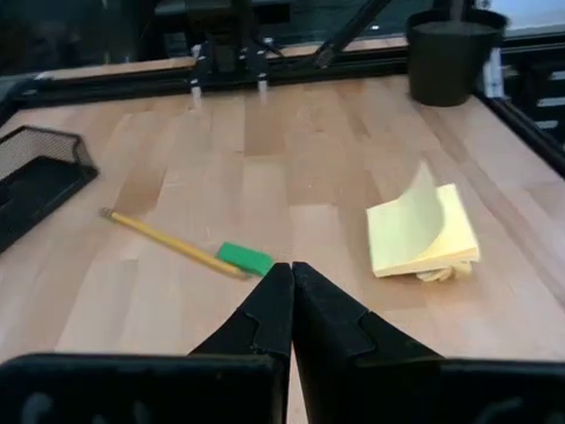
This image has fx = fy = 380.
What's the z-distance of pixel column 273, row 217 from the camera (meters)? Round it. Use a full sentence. The estimated depth of pixel column 273, row 217 from the camera is 0.38 m.
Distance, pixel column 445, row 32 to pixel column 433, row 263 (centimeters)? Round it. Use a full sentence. From pixel column 445, row 32 to pixel column 433, row 263 it is 35 cm.
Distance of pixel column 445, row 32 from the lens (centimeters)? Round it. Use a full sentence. The z-distance from the camera to pixel column 445, row 32 is 50 cm.
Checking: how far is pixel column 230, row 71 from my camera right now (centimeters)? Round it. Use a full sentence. The depth of pixel column 230, row 71 is 61 cm.
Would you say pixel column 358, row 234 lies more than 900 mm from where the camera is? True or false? false
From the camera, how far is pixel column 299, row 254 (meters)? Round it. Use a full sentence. Pixel column 299, row 254 has a depth from the camera of 0.34 m.
